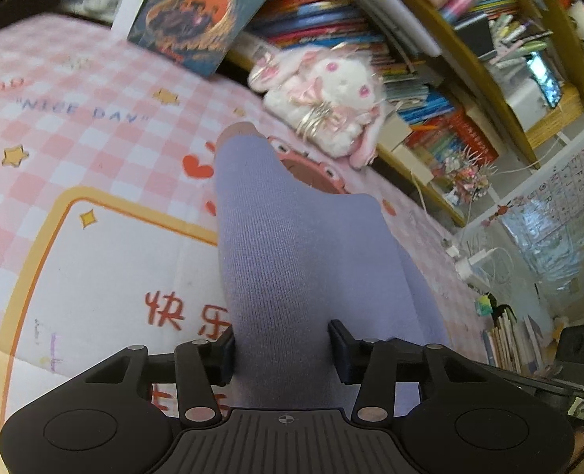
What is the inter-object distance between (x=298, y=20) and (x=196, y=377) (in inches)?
22.04

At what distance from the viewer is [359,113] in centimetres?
41.7

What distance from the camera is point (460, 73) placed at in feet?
1.660

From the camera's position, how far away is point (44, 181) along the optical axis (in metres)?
0.159

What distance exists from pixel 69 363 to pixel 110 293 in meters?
0.052

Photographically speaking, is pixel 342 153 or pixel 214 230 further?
pixel 342 153

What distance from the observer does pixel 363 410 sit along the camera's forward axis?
60 millimetres

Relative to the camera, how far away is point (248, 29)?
430 mm

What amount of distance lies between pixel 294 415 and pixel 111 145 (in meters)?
0.257

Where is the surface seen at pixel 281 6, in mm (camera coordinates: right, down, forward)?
(-16, -410, 402)

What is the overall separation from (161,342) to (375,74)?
1.463ft

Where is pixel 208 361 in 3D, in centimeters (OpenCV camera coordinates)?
(-2.9, 4.2, 9.1)

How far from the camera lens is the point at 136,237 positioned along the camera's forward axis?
18.9 cm

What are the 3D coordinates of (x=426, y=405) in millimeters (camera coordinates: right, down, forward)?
(33, 40, 57)

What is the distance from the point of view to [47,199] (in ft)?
0.509

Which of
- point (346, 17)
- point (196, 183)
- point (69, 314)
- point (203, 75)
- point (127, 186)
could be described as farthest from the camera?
point (346, 17)

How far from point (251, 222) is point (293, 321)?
0.055 m

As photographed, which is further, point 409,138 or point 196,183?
point 409,138

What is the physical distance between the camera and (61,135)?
0.613 ft

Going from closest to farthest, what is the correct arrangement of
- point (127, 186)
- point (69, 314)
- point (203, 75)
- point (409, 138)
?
point (69, 314) < point (127, 186) < point (203, 75) < point (409, 138)

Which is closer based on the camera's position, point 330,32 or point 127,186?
point 127,186

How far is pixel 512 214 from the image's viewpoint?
41.78 inches

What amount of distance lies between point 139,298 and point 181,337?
37mm
